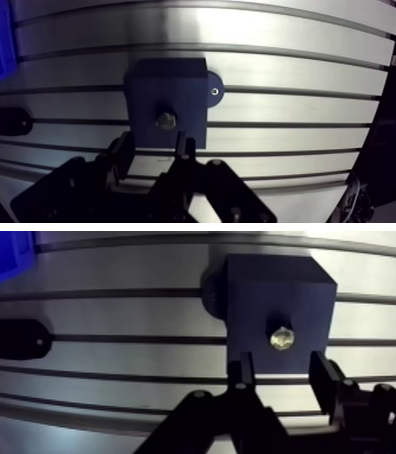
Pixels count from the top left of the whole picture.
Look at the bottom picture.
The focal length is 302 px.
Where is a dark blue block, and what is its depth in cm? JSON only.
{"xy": [278, 313], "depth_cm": 19.9}
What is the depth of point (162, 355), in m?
0.303
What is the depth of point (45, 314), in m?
0.278
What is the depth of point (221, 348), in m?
0.299
